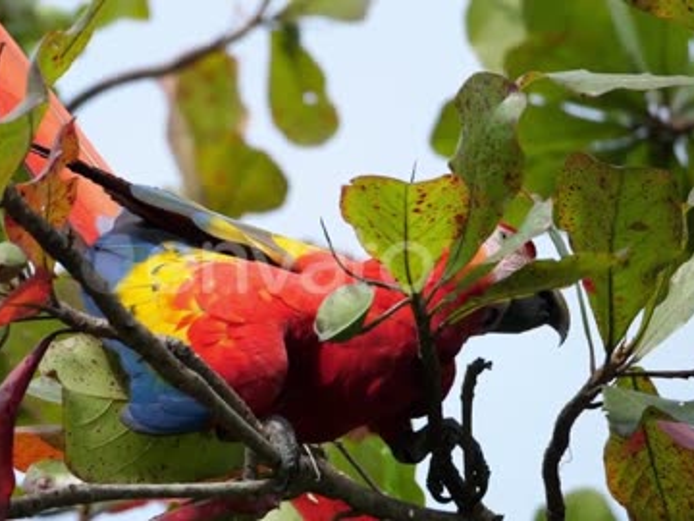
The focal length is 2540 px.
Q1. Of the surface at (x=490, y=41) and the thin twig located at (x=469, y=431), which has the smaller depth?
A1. The thin twig located at (x=469, y=431) is closest.

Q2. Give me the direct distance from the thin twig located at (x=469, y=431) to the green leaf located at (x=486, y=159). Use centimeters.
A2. Best guess: 22.5 cm.

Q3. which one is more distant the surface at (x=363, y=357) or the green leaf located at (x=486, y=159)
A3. The surface at (x=363, y=357) is the more distant one.

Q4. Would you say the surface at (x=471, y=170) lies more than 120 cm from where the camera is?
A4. yes

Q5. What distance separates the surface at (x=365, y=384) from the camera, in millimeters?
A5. The camera is 1907 mm from the surface at (x=365, y=384).

